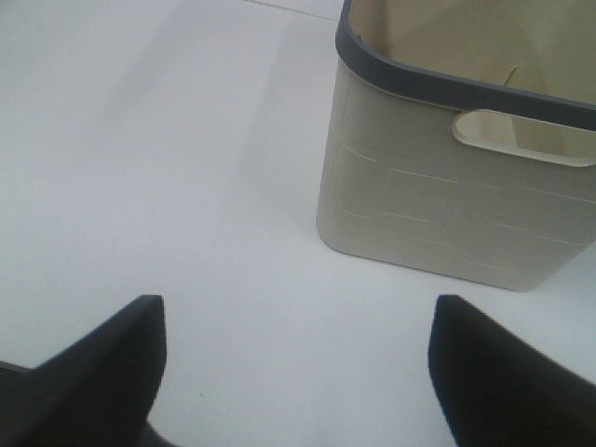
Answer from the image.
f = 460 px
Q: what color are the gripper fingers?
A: black
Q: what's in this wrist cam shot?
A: A plastic bin with a handle cutout sits on a plain pale surface at the upper right, with dark gripper fingers poking in along the bottom edge.
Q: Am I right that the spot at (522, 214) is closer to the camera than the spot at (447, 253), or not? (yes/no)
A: yes
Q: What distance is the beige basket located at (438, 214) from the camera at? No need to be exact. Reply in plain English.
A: Roughly 0.37 meters from the viewpoint.
